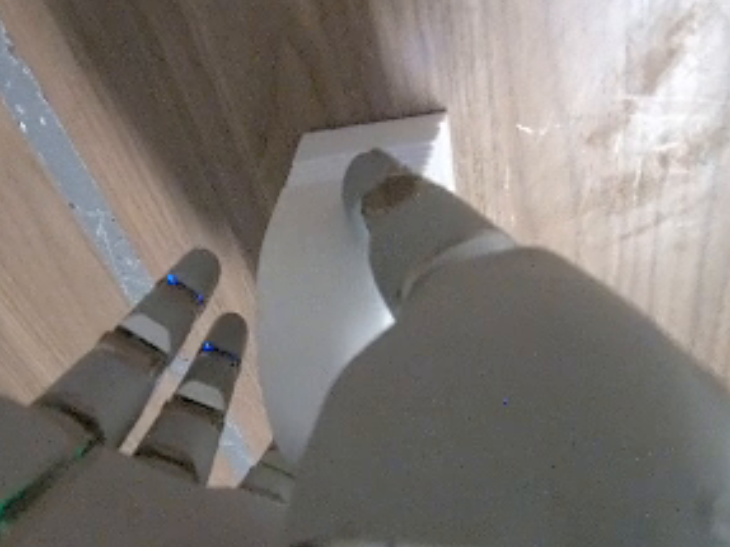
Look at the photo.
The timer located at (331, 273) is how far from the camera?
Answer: The depth is 5.5 in.
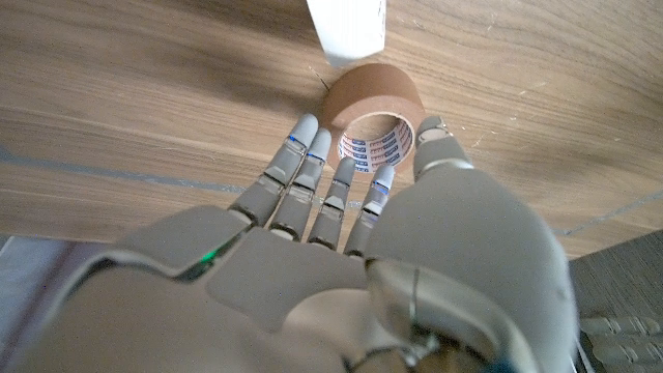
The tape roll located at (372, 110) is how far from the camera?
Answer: The depth is 8.2 in.
